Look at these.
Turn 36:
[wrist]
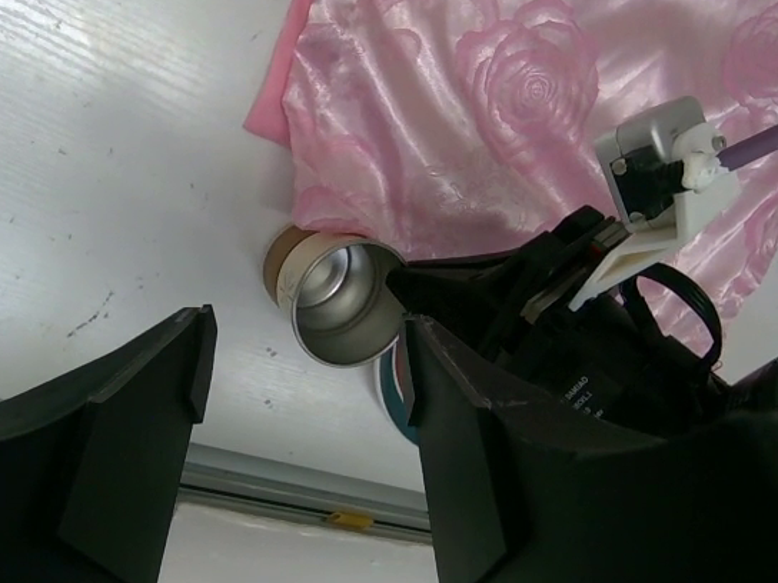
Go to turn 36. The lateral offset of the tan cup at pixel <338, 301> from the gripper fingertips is 1.3 centimeters to the right.
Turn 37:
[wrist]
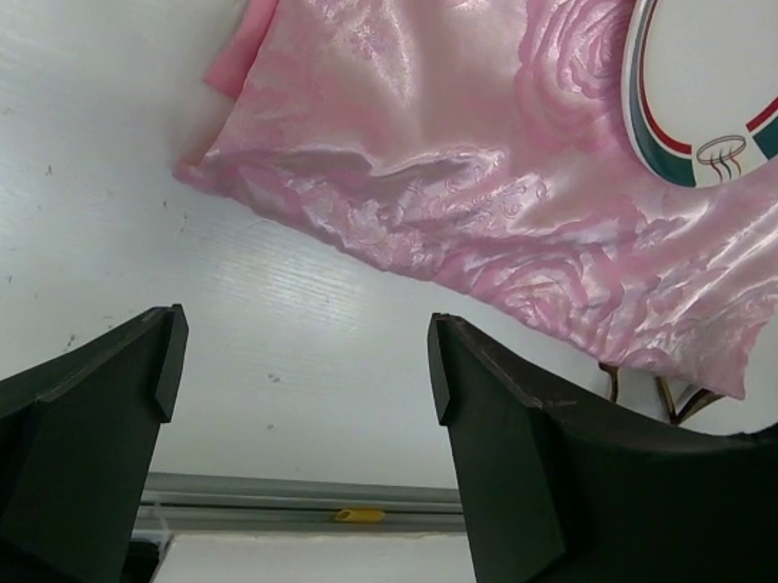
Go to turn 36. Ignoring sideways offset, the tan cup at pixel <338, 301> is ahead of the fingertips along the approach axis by 13.6 centimeters.
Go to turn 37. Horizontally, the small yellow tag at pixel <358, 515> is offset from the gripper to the right.
